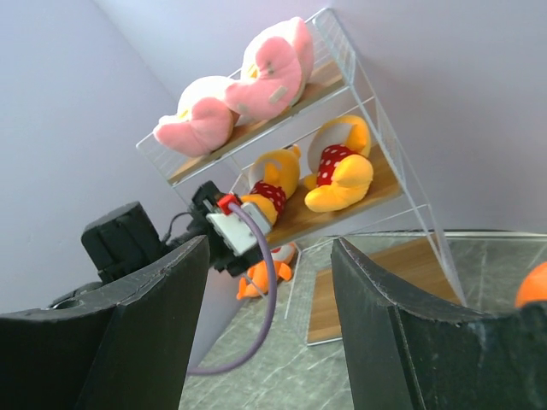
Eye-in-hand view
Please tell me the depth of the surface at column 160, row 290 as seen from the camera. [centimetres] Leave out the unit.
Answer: 9.1
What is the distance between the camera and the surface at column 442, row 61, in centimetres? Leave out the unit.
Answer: 47.1
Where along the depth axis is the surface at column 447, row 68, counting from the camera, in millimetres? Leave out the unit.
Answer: 473
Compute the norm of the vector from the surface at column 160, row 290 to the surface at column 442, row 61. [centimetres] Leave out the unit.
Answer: 51.4
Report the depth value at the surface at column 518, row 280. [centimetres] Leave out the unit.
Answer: 51.6
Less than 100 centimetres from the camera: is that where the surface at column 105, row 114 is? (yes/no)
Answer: yes
